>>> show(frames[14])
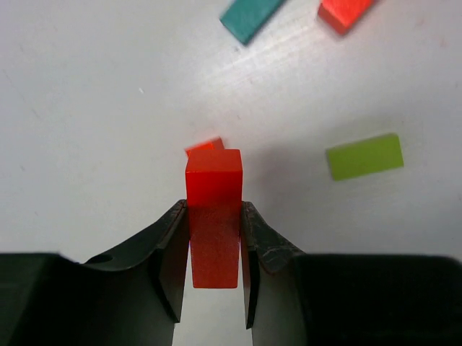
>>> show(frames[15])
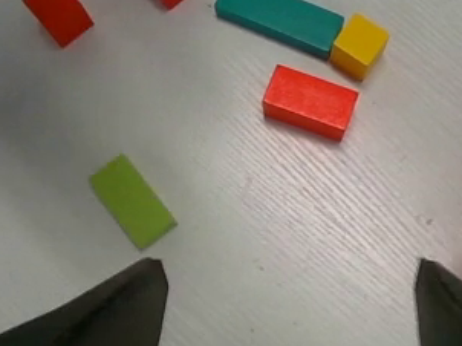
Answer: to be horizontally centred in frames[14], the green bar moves left.
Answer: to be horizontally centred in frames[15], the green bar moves right.
